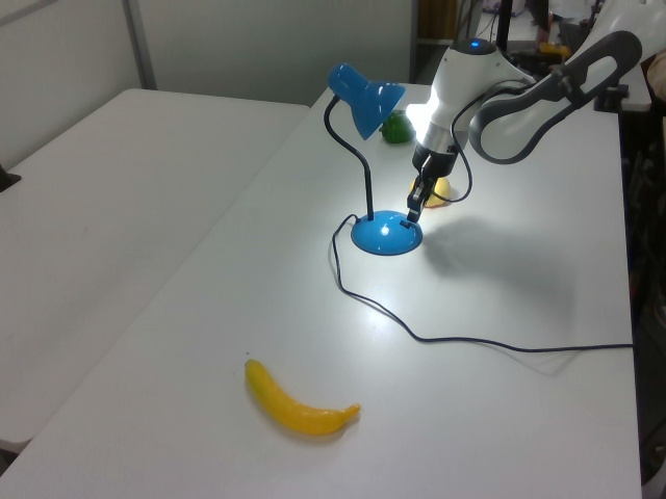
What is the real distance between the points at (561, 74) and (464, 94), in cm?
16.2
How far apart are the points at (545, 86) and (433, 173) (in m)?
0.267
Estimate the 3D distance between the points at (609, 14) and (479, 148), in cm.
24.7
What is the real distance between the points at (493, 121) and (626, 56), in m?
0.189
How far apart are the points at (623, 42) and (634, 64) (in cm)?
3.7
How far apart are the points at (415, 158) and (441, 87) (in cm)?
14.8
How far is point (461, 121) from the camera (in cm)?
103.0
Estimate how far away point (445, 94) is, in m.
1.003
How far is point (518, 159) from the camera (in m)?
0.956
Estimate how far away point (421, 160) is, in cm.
110.0
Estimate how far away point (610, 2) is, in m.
0.869
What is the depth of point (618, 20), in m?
0.843
